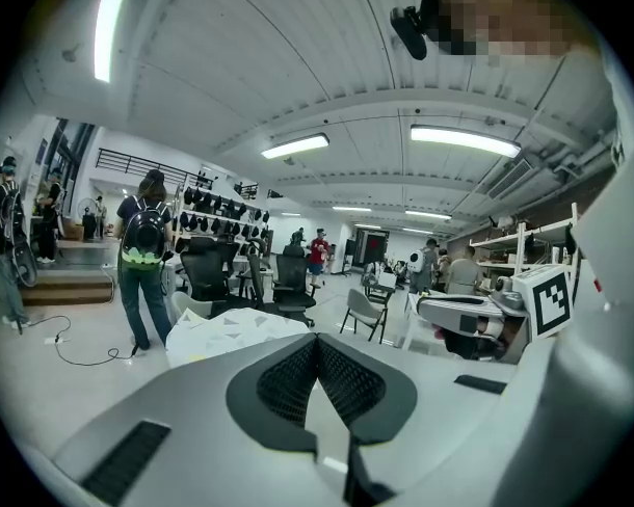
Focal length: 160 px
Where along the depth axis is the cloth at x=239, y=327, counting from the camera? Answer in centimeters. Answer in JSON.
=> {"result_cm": 72.9}
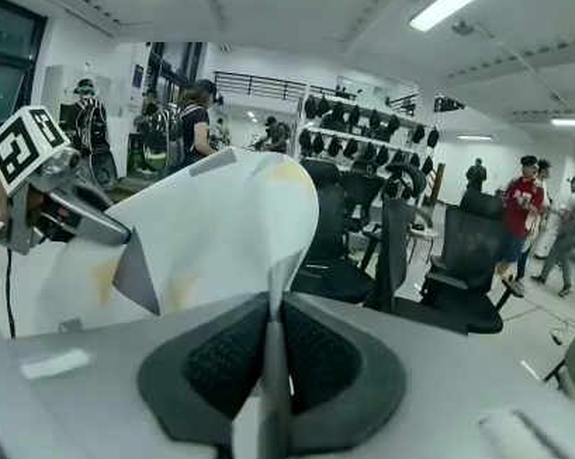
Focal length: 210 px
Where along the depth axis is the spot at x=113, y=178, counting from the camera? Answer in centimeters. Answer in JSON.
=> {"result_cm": 208.3}
